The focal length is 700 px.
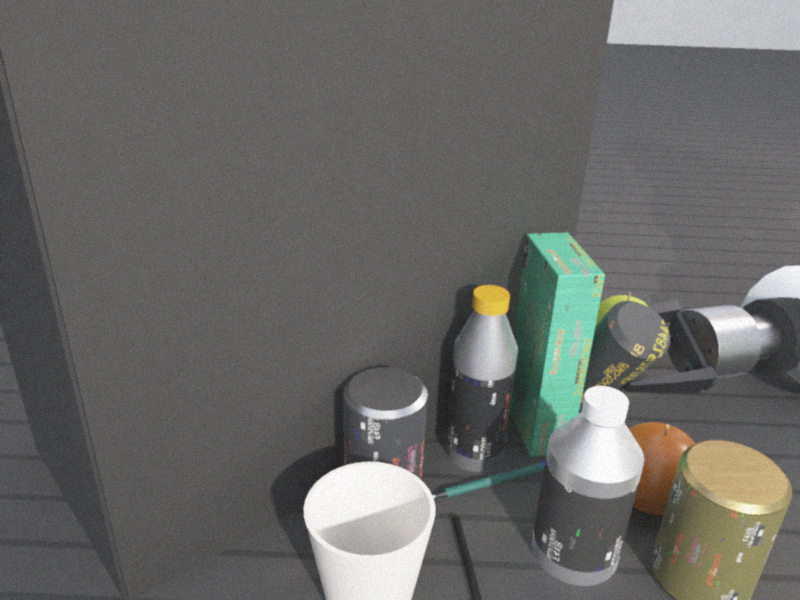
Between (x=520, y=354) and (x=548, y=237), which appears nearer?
(x=548, y=237)

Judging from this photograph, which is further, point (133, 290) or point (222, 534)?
point (222, 534)

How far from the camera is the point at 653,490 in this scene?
571mm

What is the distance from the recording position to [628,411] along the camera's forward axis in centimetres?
73.4

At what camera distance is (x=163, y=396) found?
46.4 centimetres

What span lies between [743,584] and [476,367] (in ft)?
0.821

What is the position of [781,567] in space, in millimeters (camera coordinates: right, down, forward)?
(305, 214, 562)

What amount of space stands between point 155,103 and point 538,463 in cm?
45.3

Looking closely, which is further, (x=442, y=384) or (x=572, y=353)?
(x=442, y=384)

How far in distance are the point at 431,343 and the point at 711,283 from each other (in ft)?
1.839

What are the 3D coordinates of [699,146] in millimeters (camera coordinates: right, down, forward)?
(687, -352, 1612)

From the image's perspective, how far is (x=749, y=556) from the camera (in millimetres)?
487

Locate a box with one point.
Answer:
(552, 335)

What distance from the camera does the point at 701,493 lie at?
482 millimetres

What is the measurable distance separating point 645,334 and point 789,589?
22.4cm

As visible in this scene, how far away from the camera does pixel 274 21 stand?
41.2 centimetres

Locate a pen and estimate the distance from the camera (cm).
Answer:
[490,480], 62.8 cm

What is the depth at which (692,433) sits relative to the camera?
0.706m

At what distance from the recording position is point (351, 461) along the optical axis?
0.560 meters
